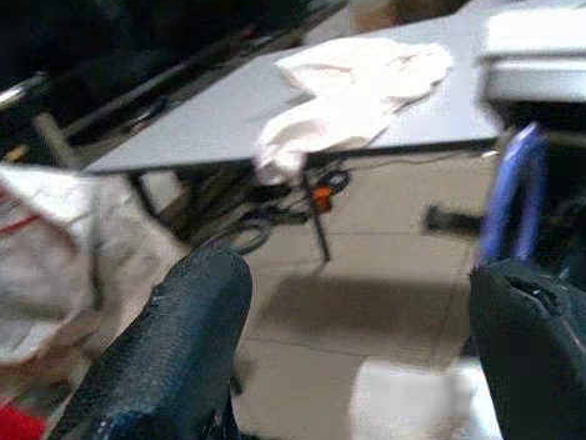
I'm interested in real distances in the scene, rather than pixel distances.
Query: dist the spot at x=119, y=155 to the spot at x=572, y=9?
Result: I'd say 93.5 cm.
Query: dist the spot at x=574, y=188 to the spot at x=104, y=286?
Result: I'd say 76.2 cm.
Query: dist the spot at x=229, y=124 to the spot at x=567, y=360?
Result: I'd say 89.7 cm.
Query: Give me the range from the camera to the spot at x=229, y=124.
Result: Around 92.8 cm.
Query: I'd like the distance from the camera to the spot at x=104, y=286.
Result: Its depth is about 81.3 cm.
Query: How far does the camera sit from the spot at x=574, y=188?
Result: It's roughly 17.4 cm from the lens.
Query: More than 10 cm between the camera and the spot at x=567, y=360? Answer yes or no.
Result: No
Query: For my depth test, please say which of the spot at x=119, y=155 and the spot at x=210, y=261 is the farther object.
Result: Probably the spot at x=119, y=155.
